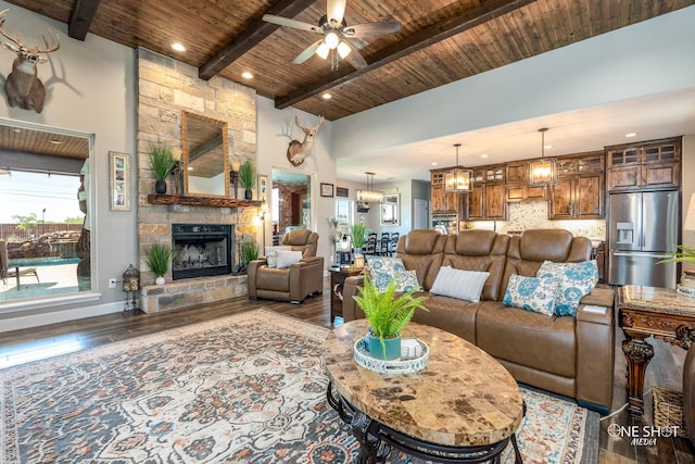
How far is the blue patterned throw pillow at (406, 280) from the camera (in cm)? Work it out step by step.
Edges: (396, 287), (421, 287)
Physical size ≈ 26.5 cm
Apparent size = 421 − 396 = 25 px
Focal length ≈ 310 px
Depth = focal length × physical size ÷ apparent size = 310 × 26.5 ÷ 25 = 328.6 cm
